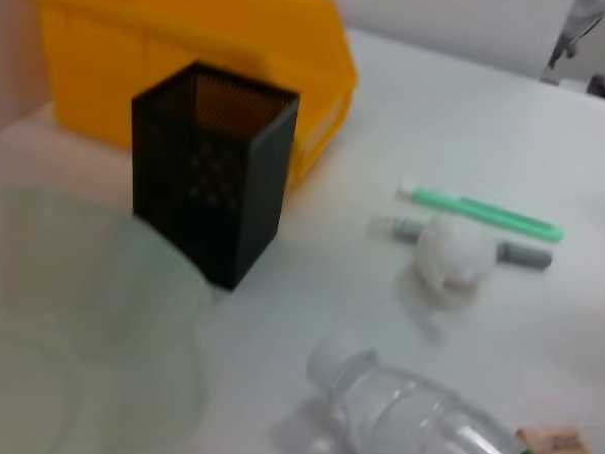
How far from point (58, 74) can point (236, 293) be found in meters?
0.222

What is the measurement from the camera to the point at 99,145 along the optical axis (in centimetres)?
48.1

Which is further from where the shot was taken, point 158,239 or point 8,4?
point 8,4

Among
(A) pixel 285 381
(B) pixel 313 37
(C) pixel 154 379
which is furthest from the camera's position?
(B) pixel 313 37

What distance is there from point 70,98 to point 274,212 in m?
0.190

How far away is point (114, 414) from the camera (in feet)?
0.961

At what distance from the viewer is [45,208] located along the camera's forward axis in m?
0.336

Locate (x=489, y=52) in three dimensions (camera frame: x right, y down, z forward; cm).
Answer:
(23.7, -22.2, 80.3)

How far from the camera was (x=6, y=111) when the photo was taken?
475 millimetres

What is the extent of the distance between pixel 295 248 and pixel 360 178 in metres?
0.117

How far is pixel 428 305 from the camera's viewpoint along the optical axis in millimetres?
401

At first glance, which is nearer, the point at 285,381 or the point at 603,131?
the point at 285,381

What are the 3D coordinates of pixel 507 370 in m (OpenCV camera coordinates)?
(0.119, 0.084, 0.367)

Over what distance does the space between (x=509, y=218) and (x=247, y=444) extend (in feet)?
0.951

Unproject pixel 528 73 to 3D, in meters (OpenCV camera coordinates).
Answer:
(0.287, -0.196, 0.803)

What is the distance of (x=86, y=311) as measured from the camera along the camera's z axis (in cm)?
33.5

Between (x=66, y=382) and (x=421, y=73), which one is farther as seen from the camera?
(x=421, y=73)

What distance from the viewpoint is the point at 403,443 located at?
0.259 metres

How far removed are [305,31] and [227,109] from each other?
0.151 metres

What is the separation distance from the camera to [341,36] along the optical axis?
50.3 centimetres

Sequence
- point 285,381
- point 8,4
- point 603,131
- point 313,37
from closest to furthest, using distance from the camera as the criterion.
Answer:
point 285,381 < point 8,4 < point 313,37 < point 603,131

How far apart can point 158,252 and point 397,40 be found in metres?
0.605

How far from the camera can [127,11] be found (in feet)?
1.326
